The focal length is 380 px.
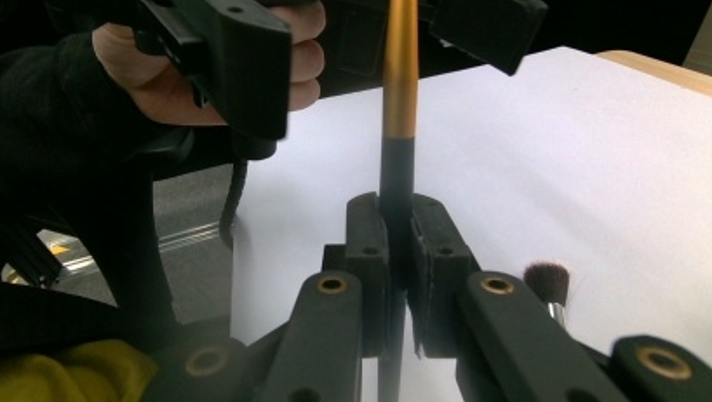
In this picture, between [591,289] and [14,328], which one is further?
[14,328]

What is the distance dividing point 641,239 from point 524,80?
0.293 meters

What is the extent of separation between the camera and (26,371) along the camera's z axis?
0.916 ft

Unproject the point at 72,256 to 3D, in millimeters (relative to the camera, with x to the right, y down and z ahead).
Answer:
(-1123, 221, 1484)

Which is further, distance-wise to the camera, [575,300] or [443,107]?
[443,107]

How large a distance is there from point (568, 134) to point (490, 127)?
2.96 inches

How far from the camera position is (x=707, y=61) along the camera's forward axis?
132.0 cm

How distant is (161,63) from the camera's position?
19.4 centimetres

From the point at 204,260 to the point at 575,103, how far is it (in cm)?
131.2

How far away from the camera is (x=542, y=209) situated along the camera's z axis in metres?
0.292

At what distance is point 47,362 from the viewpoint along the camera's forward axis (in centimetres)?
29.2

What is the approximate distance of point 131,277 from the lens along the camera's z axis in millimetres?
445

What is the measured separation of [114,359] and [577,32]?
1146 millimetres

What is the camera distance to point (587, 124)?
1.256ft

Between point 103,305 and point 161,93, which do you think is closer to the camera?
point 161,93

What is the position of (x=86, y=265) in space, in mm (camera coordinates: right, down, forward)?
(-1036, 248, 1440)

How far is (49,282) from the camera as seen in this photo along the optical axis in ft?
4.588

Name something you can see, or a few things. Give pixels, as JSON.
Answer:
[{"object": "thin brush handle", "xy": [399, 98]}]
